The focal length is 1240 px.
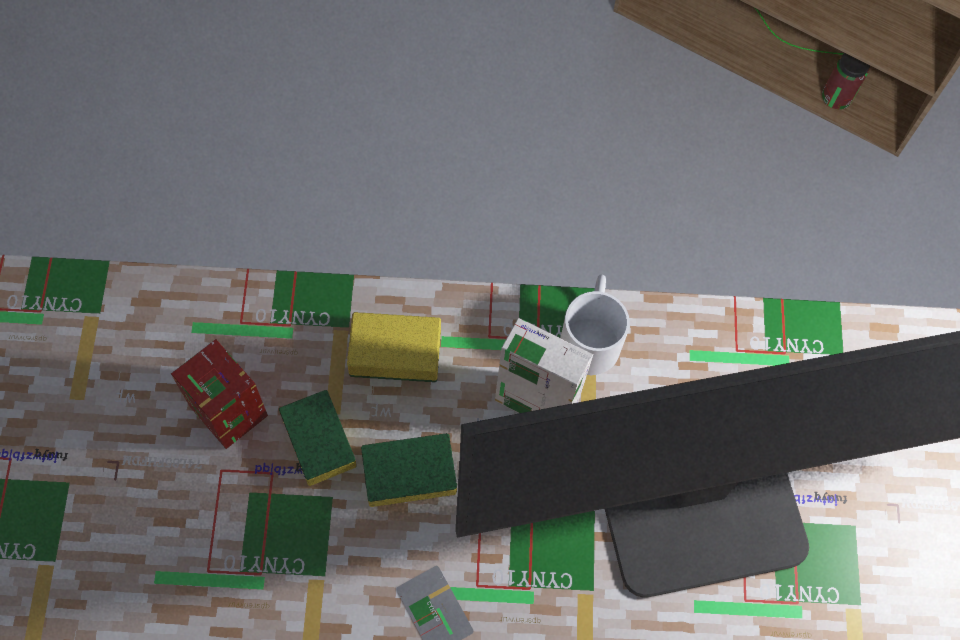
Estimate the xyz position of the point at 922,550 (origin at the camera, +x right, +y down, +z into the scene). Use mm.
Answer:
(510, 266, 1432)

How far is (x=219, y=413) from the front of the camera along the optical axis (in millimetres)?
1355

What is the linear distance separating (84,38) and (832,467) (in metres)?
1.861

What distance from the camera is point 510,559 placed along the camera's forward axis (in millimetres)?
1413

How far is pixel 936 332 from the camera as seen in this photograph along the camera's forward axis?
1.538 m

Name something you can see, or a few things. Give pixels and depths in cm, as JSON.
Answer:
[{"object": "monitor", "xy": [707, 458], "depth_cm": 119.5}]

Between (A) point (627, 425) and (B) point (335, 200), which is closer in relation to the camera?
(A) point (627, 425)

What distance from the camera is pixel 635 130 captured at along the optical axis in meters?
2.571

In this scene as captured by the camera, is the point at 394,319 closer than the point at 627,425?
No

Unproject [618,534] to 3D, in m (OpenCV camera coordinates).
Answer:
(0.158, 0.245, 1.418)

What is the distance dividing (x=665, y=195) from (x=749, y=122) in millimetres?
255

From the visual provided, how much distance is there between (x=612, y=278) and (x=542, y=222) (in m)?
0.181

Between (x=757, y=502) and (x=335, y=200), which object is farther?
(x=335, y=200)

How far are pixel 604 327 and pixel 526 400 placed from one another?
6.28 inches

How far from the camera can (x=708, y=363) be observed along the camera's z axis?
1.513 meters

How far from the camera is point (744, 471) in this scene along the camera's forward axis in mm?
1280

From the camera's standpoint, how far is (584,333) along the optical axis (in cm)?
151.9

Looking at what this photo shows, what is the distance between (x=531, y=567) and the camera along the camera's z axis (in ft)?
4.628
